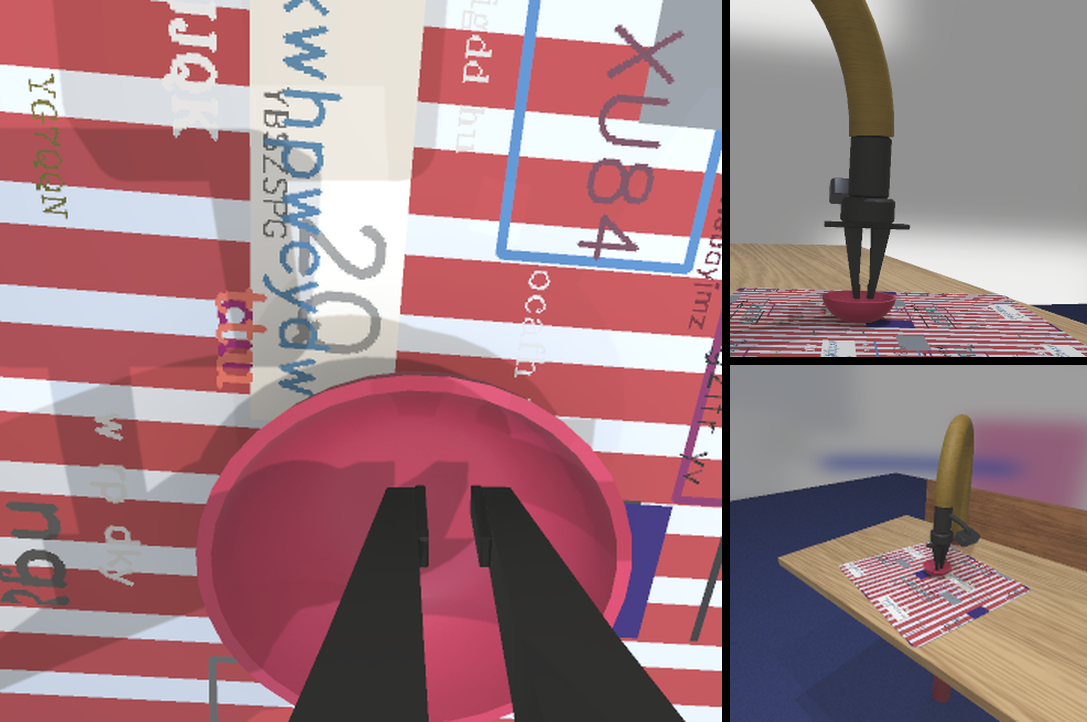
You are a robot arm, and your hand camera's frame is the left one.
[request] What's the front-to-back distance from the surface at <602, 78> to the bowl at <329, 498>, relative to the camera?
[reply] 3.2 cm.
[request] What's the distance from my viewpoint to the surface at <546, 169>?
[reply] 13.0 cm.
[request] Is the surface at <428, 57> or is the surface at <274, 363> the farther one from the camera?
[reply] The surface at <274, 363>.
